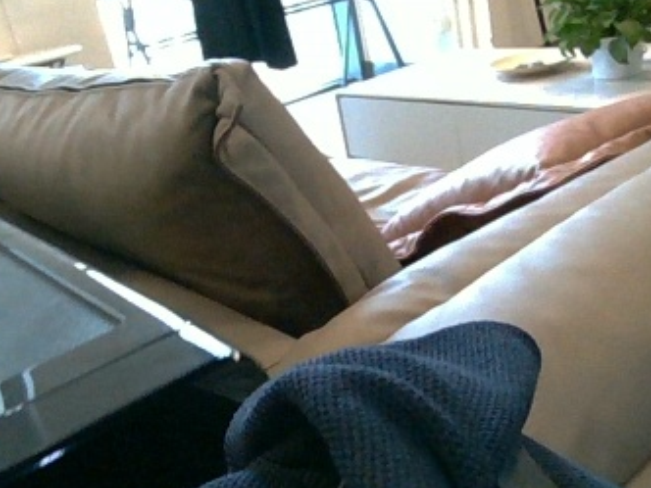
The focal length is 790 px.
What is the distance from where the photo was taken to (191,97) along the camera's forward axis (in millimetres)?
606

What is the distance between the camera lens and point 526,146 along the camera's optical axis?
1049mm

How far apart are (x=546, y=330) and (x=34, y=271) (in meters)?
0.298

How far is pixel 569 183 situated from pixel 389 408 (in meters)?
0.798

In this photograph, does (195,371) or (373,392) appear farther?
(195,371)

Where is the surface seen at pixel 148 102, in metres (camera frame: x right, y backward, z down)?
(-0.147, -0.657, -0.117)

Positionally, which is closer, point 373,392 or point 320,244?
point 373,392

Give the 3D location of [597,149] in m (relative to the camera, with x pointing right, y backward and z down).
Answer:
(0.324, -0.927, -0.112)

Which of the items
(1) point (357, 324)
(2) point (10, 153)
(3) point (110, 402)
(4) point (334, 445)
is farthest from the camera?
(2) point (10, 153)

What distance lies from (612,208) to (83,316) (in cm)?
44.5

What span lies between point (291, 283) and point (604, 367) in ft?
0.994

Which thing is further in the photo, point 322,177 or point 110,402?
point 322,177

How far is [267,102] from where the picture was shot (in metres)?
0.646

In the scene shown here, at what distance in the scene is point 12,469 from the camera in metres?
0.231

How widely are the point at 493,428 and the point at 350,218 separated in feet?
2.127

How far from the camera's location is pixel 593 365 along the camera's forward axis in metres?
0.462

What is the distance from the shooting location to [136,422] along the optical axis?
25.4cm

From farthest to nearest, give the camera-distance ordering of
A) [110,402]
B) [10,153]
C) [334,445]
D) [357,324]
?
[10,153] → [357,324] → [110,402] → [334,445]

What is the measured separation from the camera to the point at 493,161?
108.4cm

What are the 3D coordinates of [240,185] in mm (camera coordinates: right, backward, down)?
(-67, -625, -46)

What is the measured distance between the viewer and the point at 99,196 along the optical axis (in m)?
0.733

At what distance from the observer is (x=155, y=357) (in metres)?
0.280

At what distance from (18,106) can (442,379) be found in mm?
885
